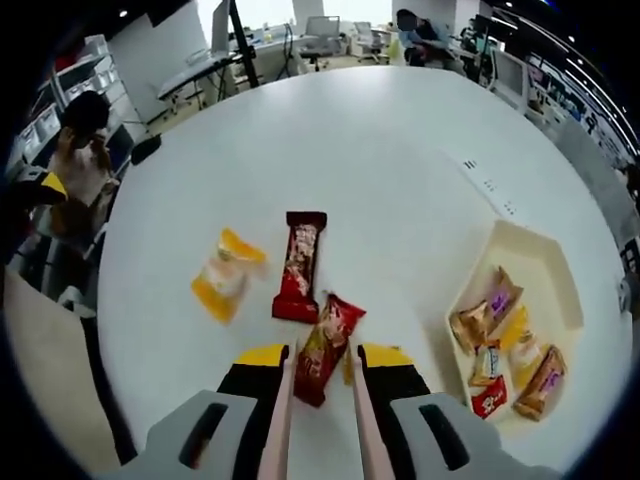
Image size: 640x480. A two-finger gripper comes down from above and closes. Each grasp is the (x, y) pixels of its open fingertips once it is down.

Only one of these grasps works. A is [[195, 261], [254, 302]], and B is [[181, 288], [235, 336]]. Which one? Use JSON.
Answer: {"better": "A", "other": "slips"}

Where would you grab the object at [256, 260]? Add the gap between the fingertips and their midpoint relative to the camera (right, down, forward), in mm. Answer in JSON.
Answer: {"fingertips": [[211, 249], [254, 314]], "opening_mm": 83, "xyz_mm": [-84, 29, 174]}

